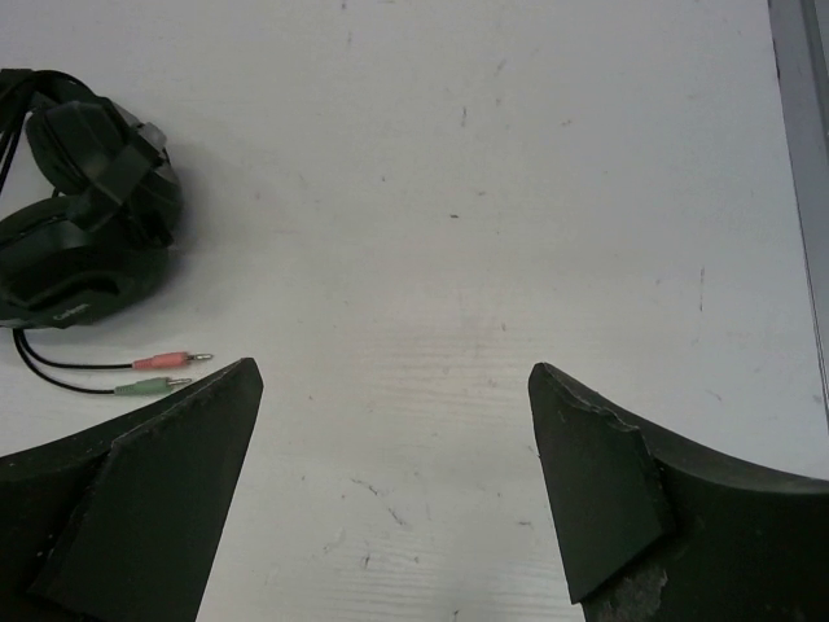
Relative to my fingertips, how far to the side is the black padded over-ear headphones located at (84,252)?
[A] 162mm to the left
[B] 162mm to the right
[A] 162mm to the left
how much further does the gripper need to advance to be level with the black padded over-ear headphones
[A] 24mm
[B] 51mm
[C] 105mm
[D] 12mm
[C] 105mm
